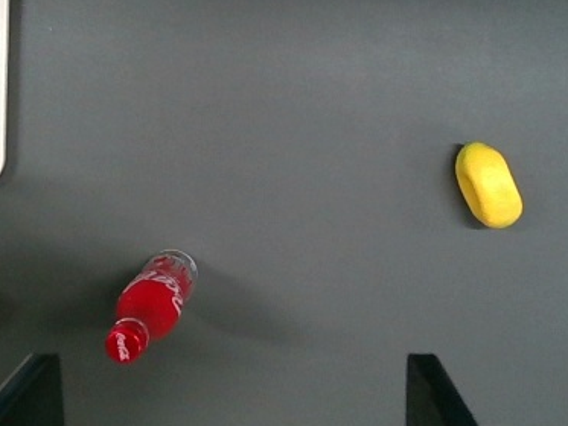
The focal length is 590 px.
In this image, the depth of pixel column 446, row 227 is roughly 612 millimeters.
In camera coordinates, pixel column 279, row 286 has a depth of 621 millimeters.
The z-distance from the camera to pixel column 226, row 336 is 630 millimeters.
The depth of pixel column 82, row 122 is 588 millimeters.
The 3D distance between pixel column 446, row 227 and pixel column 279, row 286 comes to 183 millimeters.
